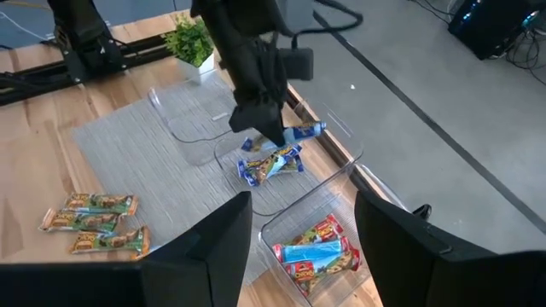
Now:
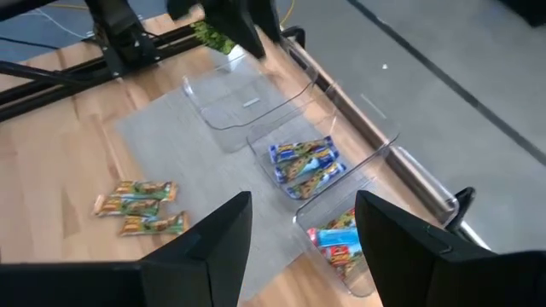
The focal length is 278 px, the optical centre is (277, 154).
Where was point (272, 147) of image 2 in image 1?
[240, 163]
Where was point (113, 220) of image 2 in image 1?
[63, 236]
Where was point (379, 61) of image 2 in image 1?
[347, 82]
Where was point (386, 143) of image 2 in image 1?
[350, 161]
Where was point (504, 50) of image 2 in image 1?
[457, 79]
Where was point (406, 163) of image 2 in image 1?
[369, 180]
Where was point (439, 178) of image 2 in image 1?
[401, 195]
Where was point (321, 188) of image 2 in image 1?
[287, 204]
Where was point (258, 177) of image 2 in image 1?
[224, 192]
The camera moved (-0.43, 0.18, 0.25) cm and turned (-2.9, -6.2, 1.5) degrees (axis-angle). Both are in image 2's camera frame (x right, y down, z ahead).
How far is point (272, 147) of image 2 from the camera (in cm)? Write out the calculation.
Same point in image 1: (240, 163)
Lens distortion: small
Without the rotation = (240, 163) rotated by (2.9, 6.2, -1.5) degrees = (270, 149)
Shift in x = 270 − 272 = -2 px, too small to triangulate
Estimated depth ≈ 60.0 cm
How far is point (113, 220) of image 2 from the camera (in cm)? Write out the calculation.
Same point in image 1: (63, 236)
Lens distortion: small
Without the rotation = (63, 236) rotated by (2.9, 6.2, -1.5) degrees = (112, 220)
Shift in x = 112 − 113 = -1 px, too small to triangulate
Estimated depth ≈ 53.4 cm
